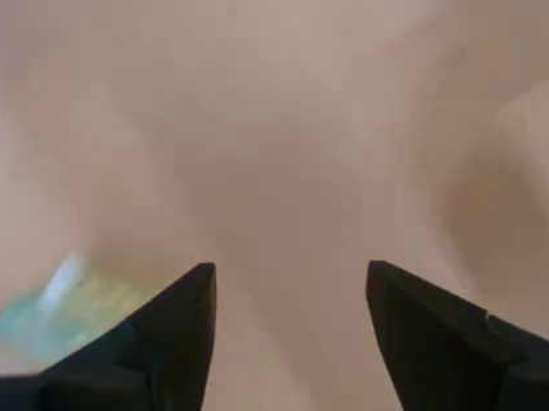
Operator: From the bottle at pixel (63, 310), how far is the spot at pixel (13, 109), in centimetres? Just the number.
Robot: 9.6
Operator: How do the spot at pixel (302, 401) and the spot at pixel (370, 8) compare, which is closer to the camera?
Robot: spot at pixel (370, 8)
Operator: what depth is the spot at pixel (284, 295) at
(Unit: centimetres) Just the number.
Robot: 19.5
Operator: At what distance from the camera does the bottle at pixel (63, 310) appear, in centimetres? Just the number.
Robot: 19.7
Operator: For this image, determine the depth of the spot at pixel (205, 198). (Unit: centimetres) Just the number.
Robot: 18.8
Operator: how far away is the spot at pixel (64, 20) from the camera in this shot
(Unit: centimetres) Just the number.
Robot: 17.5
